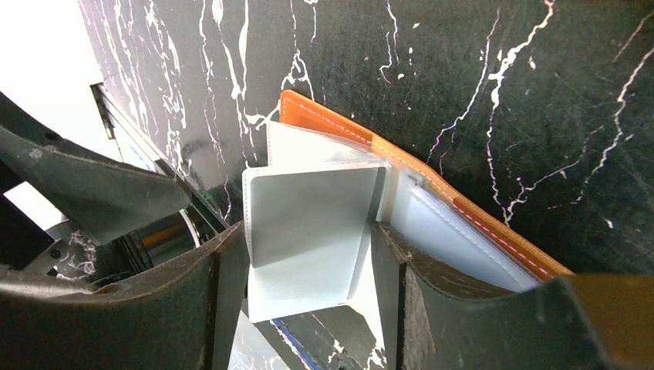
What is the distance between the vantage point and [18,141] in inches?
6.50

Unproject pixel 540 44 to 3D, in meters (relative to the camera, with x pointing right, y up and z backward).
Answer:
(0.053, 0.036, -0.083)

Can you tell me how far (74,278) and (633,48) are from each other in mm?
343

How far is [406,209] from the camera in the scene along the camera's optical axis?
0.124 metres

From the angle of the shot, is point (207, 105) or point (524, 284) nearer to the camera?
point (524, 284)

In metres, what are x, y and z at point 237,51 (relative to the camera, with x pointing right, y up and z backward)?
(-0.050, 0.077, -0.186)

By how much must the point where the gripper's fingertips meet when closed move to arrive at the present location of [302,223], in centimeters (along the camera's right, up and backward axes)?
(-0.2, 0.3, 1.6)

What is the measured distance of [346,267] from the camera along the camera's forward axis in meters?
0.156

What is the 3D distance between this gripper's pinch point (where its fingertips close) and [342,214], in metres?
0.020

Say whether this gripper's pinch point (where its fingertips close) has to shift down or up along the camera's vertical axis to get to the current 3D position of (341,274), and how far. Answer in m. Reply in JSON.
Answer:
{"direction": "down", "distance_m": 0.023}

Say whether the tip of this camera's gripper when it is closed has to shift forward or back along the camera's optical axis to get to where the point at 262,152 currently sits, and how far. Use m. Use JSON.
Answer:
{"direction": "forward", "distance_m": 0.058}

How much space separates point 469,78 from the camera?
0.325 feet

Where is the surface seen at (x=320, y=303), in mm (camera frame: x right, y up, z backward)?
(-4, -57, -166)

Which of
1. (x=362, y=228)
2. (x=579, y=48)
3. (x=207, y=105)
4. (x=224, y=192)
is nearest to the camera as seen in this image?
(x=579, y=48)

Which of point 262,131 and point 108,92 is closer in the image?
point 262,131

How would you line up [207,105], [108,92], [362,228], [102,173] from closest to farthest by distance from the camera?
[362,228], [102,173], [207,105], [108,92]

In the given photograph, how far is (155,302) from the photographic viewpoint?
0.213 ft

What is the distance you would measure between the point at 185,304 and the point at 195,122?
0.222 m

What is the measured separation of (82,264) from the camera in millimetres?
268

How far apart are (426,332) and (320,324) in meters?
0.192

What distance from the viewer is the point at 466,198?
0.112 m

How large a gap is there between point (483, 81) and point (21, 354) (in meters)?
0.112

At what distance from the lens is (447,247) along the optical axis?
111mm

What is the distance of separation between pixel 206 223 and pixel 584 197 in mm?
319

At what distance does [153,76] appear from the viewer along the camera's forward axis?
0.305 metres

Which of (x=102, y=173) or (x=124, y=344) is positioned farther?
(x=102, y=173)
